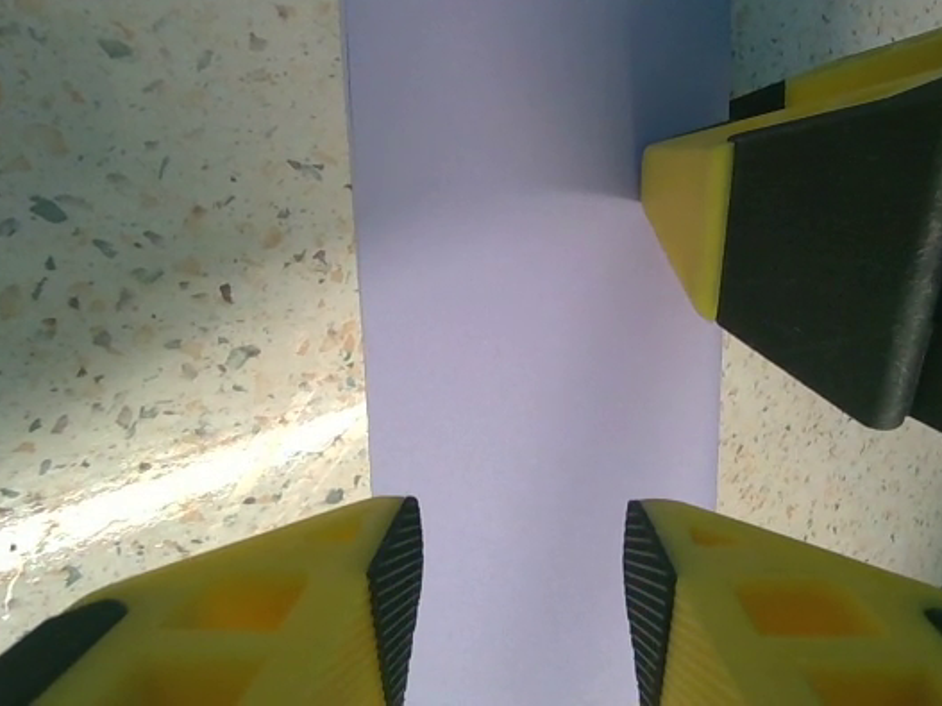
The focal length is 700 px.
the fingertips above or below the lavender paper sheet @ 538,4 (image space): below
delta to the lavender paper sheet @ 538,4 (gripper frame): 0.3 cm to the right / 5.7 cm up / 9.0 cm forward
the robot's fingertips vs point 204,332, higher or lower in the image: lower
